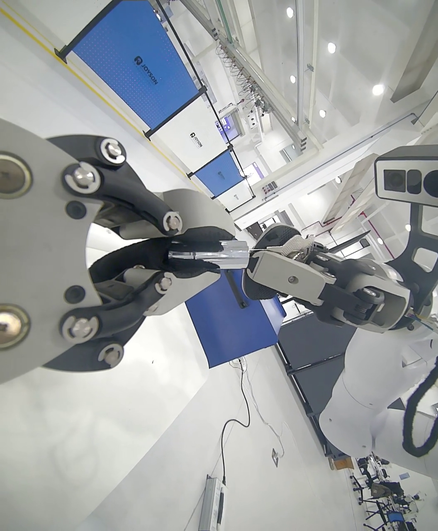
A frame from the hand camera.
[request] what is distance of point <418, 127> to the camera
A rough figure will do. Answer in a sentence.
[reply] The camera's distance to point <418, 127> comes out to 4.1 metres.
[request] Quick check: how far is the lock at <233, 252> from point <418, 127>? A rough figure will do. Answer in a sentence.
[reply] The 3D distance between the lock at <233, 252> and point <418, 127> comes to 6.8 metres.
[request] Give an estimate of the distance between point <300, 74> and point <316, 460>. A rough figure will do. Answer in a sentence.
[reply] Point <316, 460> lies at a distance from point <300, 74> of about 8.0 metres.
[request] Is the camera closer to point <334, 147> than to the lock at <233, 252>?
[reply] No
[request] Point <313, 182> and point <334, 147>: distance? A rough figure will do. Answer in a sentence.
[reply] The distance separating point <313, 182> and point <334, 147> is roughly 1.1 metres.
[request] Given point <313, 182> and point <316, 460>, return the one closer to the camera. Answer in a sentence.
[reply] Between point <316, 460> and point <313, 182>, the nearer to the camera turns out to be point <316, 460>.
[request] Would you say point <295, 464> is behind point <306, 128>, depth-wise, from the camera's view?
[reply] No
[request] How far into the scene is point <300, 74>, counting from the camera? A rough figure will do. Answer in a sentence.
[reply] The depth at point <300, 74> is 4.8 metres.
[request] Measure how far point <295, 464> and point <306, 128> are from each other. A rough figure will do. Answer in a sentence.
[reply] A straight line from point <295, 464> to point <306, 128> would be 7.4 metres long.
